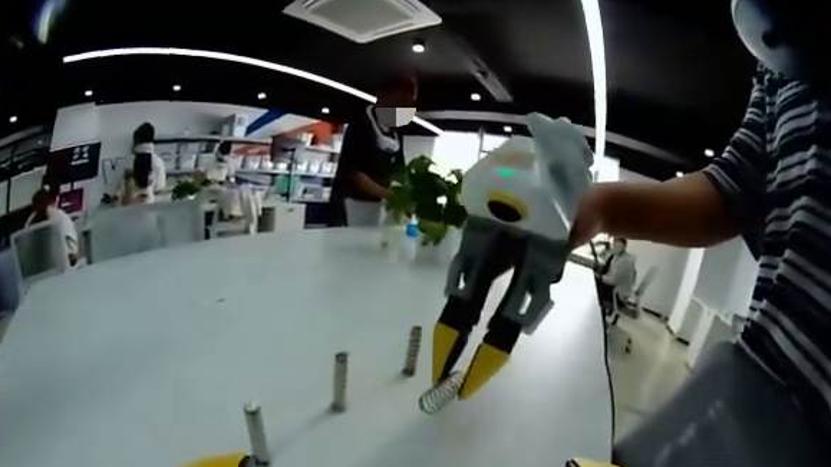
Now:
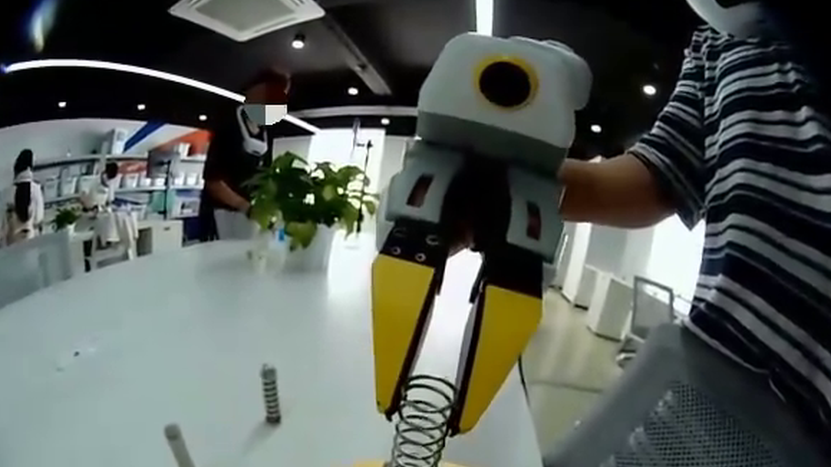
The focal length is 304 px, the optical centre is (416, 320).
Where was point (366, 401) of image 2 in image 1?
hidden
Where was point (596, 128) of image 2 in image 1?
[710, 153]
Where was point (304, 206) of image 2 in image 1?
[437, 206]
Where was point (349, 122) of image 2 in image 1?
[474, 128]
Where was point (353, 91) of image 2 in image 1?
[476, 96]
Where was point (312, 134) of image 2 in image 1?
[435, 135]
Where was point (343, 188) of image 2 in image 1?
hidden
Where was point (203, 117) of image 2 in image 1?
[325, 110]
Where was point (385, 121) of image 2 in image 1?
[507, 129]
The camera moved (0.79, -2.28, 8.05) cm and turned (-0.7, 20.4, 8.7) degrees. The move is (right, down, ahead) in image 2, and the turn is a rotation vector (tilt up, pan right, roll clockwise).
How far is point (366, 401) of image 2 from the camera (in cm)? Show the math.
Same point in image 1: hidden, so can't triangulate
Depth ≈ 29.6 cm
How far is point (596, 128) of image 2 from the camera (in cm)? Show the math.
Same point in image 1: (710, 153)
Lens distortion: too large to triangulate
Depth ≈ 334.6 cm
